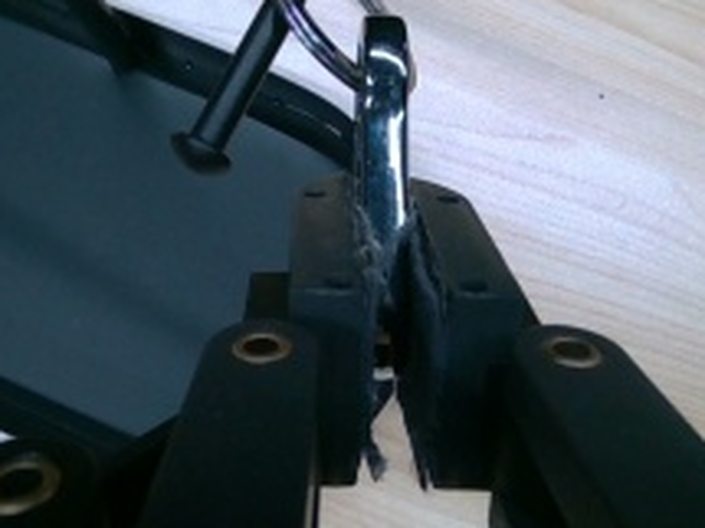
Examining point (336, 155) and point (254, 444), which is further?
point (336, 155)

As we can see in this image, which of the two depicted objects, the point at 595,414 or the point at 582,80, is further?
the point at 582,80

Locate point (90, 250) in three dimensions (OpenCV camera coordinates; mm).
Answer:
(-103, -5, 276)

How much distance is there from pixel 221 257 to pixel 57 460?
218 mm

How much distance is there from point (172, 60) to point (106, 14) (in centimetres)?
4.0

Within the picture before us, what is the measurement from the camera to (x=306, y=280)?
8.2 cm

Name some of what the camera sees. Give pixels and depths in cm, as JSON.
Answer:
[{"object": "metal clasp", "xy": [378, 129], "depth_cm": 8.7}]

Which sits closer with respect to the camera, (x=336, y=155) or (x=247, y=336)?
(x=247, y=336)

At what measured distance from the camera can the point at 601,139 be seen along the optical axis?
289mm

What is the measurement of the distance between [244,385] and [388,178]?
0.033m

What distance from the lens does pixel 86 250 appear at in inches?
10.86

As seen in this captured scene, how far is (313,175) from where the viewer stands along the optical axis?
0.924ft

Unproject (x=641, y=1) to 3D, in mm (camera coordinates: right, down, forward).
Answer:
(120, -109, 295)

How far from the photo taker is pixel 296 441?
62 millimetres

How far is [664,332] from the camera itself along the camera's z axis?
28.4 centimetres

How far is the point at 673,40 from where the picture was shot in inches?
11.58

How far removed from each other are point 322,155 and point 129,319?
3.90 inches

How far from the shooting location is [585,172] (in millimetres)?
288
